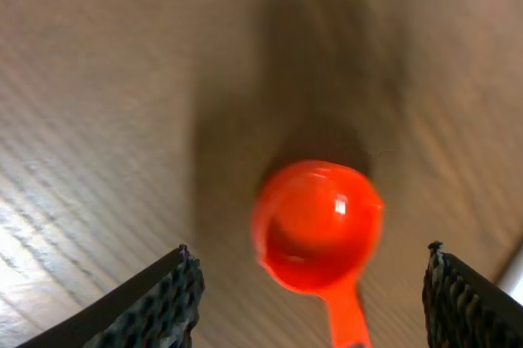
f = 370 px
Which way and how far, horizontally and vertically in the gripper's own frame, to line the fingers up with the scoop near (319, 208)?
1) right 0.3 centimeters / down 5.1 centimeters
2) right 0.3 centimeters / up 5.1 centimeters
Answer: 1)
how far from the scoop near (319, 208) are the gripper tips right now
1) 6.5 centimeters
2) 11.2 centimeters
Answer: 2)
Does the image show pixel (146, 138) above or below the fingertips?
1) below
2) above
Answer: 2)
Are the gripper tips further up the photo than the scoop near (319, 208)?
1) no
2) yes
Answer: 1)
